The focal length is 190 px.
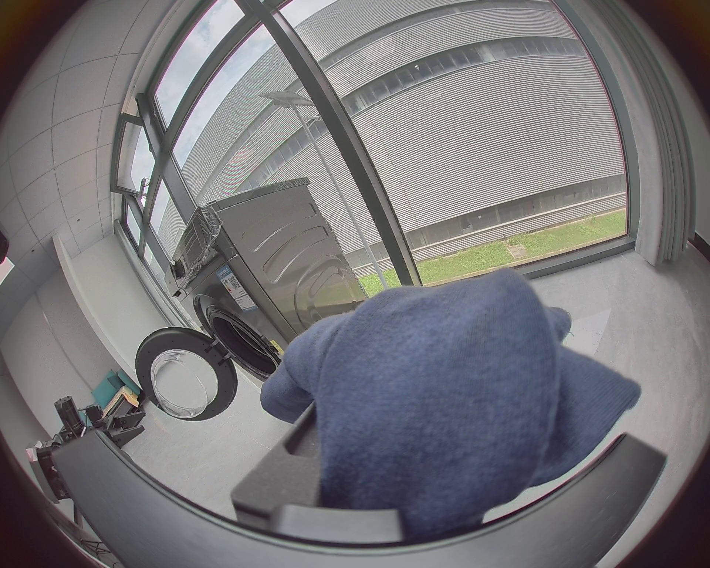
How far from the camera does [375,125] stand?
73.7 cm

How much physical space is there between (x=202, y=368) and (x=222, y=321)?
0.226 m

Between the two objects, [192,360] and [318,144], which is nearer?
[192,360]

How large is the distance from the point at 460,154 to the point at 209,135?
5.420 feet

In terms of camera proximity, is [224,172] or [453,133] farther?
[224,172]

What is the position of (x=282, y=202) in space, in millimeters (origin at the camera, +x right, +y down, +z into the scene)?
(-201, -222, 486)

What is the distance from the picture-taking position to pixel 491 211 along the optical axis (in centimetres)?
79.3

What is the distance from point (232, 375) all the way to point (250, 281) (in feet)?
1.938

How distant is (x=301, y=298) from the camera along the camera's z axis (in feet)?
1.560

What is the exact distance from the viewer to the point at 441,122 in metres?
0.645

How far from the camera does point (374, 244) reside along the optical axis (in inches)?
41.93

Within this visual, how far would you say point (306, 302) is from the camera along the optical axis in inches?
19.16

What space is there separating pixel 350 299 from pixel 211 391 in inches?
27.69

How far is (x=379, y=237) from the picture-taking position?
3.366ft

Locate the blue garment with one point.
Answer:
(443,400)

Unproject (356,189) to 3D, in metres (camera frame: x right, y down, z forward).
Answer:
(0.005, -0.466, 0.901)

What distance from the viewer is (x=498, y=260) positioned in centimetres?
90.7

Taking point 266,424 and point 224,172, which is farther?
point 224,172
